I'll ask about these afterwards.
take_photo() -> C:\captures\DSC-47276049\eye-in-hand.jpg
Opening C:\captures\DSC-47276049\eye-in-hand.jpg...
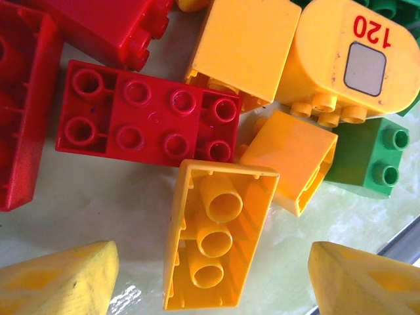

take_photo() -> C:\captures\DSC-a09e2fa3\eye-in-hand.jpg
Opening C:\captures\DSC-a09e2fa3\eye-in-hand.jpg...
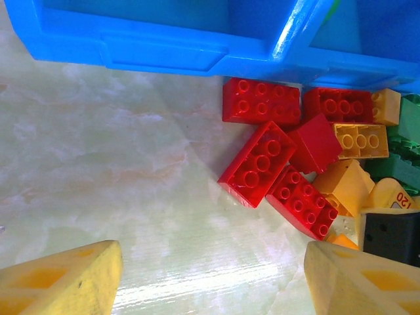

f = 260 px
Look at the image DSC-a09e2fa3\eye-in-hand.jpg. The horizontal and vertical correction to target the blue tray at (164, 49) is 3.0cm left and 5.4cm up.
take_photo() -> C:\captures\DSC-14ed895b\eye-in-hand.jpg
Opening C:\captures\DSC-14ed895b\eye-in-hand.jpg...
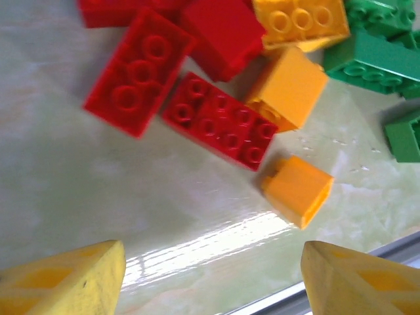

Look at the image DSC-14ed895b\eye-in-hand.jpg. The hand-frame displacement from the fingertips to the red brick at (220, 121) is 0.3cm right, 1.8cm up and 7.1cm forward.
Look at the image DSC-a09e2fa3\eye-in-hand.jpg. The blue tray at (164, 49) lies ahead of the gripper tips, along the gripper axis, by 9.7cm.
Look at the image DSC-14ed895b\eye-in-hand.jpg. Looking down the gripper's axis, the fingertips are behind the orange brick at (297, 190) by 6.0cm.
